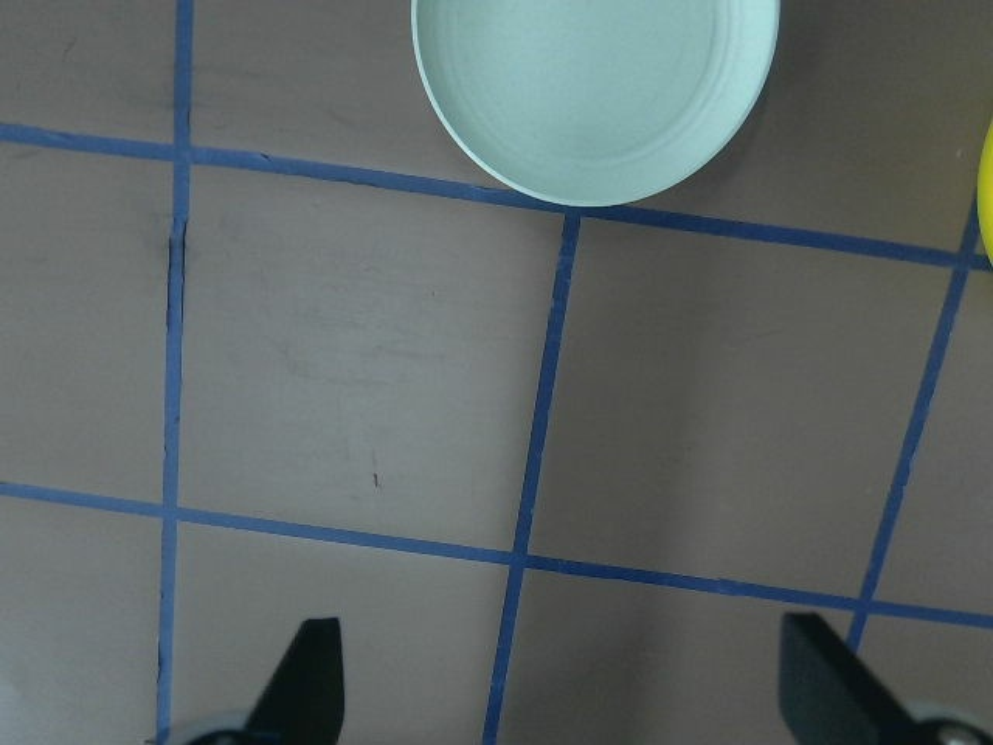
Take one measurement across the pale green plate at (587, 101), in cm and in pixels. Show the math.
Physical span ~ 17.9 cm
Opposite edges: (432, 103), (753, 103)
Span in pixels = 753 - 432 = 321 px
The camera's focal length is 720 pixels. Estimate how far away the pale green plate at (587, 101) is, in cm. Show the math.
Distance = focal length * physical span / span in pixels = 720 * 17.9 / 321 = 40.1 cm
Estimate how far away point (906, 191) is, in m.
0.430
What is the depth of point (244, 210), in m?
0.444
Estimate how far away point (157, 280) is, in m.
0.455
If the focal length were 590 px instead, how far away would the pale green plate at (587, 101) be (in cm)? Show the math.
Distance = focal length * physical span / span in pixels = 590 * 17.9 / 321 = 32.9 cm
